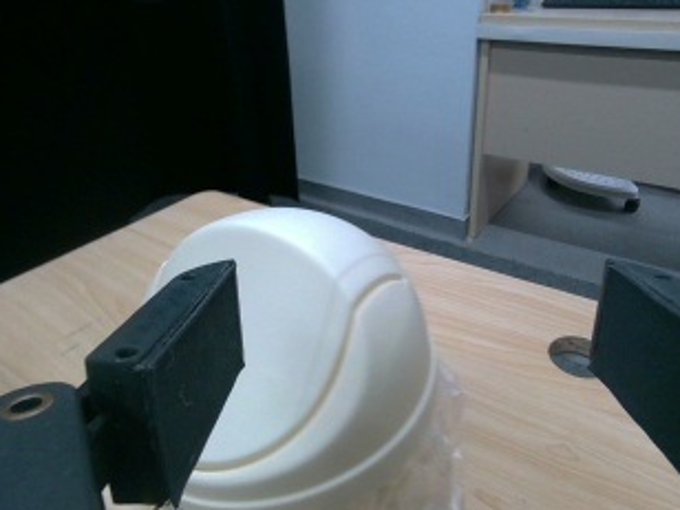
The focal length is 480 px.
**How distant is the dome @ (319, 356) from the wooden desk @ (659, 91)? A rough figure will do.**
Roughly 131 cm

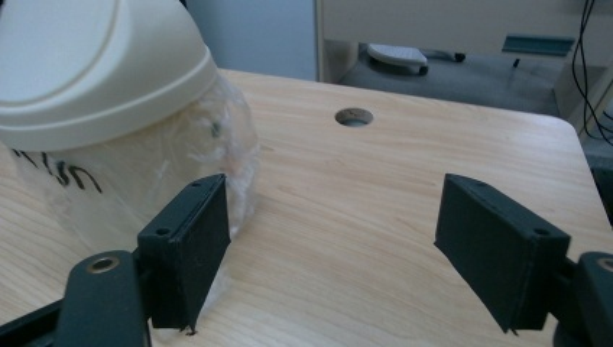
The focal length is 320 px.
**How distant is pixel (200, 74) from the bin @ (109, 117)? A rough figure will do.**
Roughly 6 cm

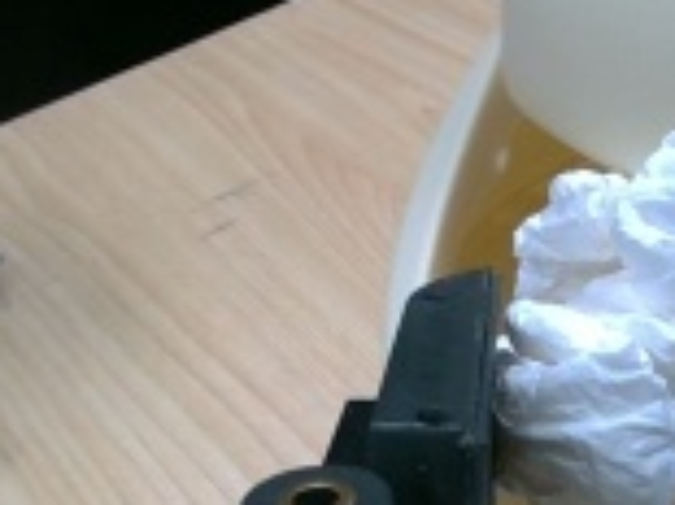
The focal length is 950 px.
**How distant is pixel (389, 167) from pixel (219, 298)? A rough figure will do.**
Roughly 10 cm

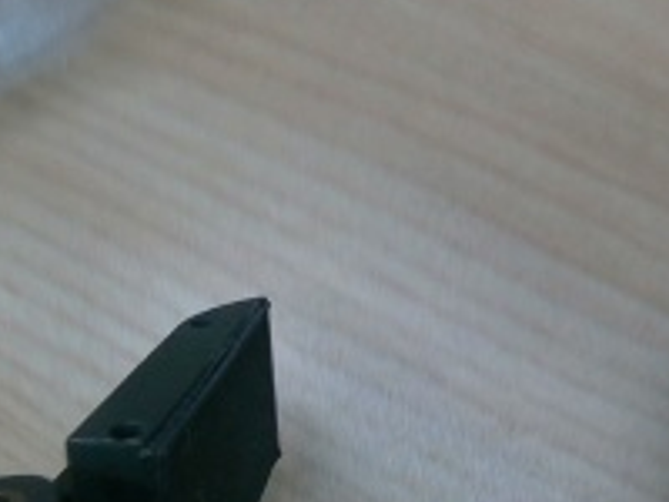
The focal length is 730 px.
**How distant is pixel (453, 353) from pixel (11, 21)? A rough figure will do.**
Roughly 10 cm

